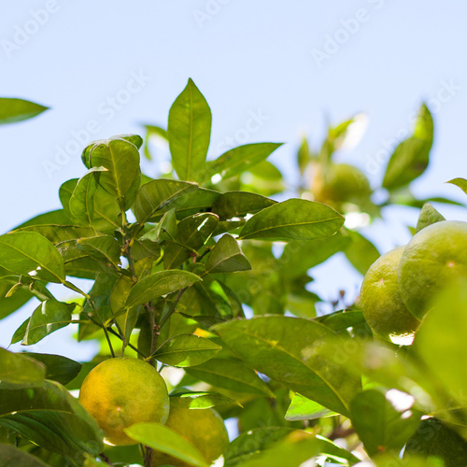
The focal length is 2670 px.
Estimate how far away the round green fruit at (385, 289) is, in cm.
163.2
